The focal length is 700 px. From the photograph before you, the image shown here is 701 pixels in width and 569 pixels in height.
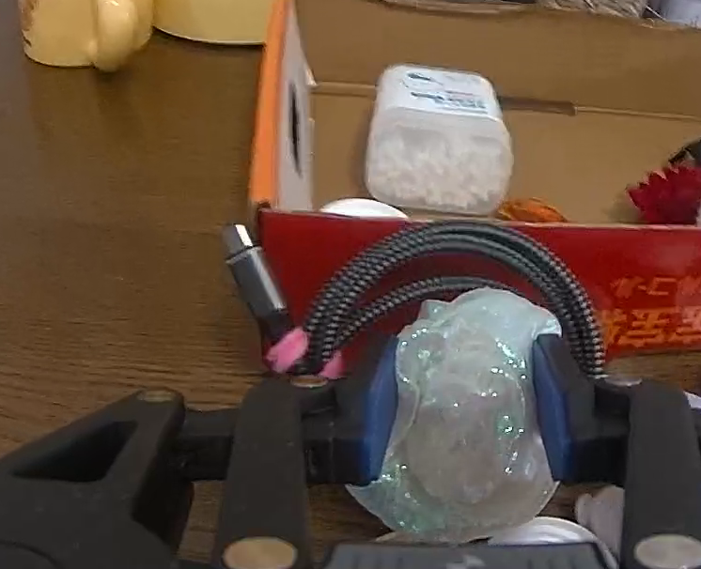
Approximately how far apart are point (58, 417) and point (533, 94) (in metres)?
0.340

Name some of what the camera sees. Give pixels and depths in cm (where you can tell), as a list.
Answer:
- cotton swab tub (439, 144): 31.4 cm
- red cardboard box (662, 266): 22.4 cm
- braided cable (474, 252)
- crumpled greenish clear plastic bag (462, 425)

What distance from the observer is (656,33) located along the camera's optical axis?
0.399 meters

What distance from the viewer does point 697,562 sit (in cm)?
5.8

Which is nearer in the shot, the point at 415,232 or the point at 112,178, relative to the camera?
the point at 415,232

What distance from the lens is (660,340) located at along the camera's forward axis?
253 mm

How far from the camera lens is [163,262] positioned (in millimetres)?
291

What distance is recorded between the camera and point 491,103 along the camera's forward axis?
33.3cm

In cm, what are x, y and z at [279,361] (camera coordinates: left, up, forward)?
(2.0, -2.2, 19.4)

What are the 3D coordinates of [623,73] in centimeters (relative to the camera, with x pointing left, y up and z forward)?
(-17.7, 13.6, 41.9)

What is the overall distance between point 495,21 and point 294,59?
0.129 metres

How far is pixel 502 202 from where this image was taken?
1.106ft

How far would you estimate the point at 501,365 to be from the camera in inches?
5.51

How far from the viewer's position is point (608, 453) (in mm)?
99

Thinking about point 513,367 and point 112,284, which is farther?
point 112,284

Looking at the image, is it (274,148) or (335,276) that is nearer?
(335,276)

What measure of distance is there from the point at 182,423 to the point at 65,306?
18.8cm

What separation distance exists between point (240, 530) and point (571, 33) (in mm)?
403
